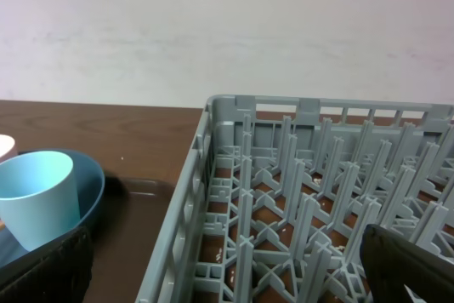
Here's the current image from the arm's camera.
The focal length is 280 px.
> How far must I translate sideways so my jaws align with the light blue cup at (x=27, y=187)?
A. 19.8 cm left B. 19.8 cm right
A.
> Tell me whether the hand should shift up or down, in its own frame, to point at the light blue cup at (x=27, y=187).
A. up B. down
B.
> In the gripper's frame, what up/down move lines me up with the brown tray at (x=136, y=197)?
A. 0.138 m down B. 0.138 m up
A.
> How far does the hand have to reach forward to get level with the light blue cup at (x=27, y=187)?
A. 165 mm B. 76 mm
A.
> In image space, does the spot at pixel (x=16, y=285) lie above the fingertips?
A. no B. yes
A.
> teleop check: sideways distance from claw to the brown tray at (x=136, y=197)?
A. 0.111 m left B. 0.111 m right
A.
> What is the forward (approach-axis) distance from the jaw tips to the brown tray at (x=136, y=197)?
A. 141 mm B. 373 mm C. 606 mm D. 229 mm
D.
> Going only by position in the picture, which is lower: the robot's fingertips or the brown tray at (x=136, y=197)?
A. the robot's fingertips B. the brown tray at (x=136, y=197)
A.
